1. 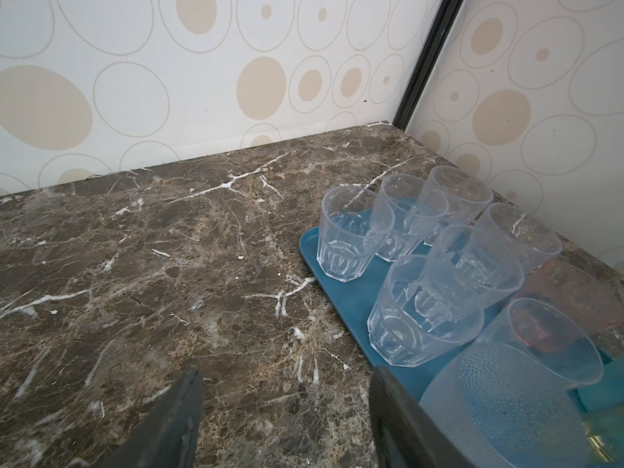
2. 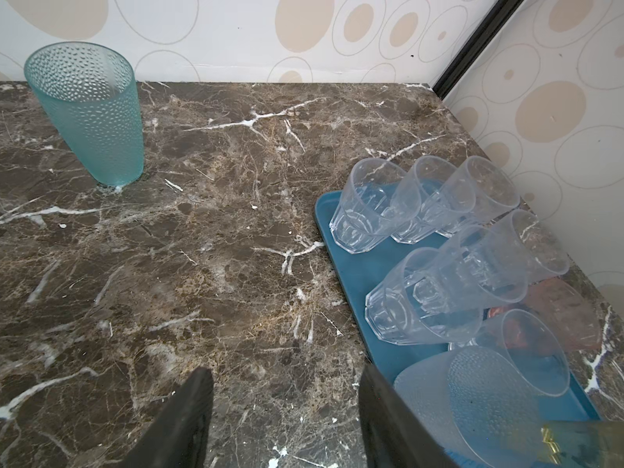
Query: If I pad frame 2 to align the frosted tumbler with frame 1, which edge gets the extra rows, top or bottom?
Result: Top
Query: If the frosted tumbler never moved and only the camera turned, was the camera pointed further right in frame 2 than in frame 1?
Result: Yes
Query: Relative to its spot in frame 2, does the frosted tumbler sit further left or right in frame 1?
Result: Right
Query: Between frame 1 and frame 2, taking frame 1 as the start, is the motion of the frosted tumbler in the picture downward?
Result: No
